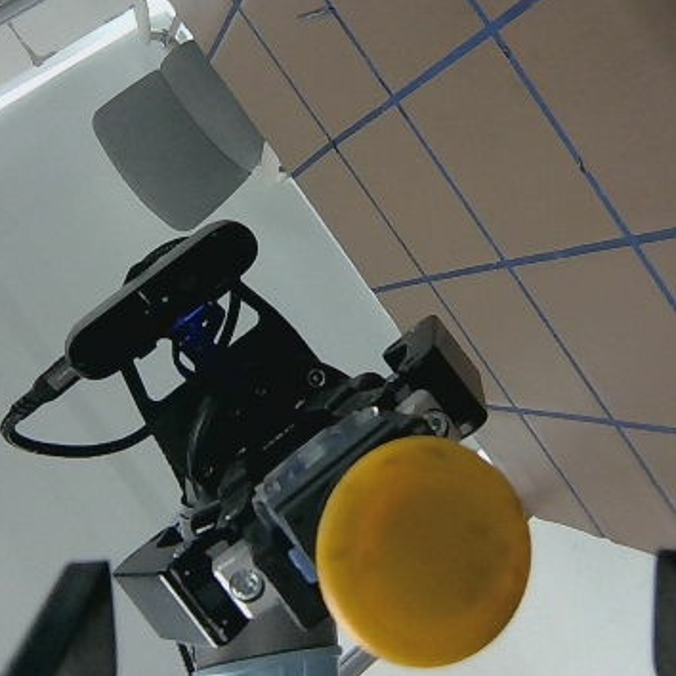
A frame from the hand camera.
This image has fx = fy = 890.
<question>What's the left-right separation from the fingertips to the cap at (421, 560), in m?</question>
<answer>right by 0.007</answer>
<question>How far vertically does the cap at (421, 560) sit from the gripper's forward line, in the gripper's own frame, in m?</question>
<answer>up by 0.003</answer>
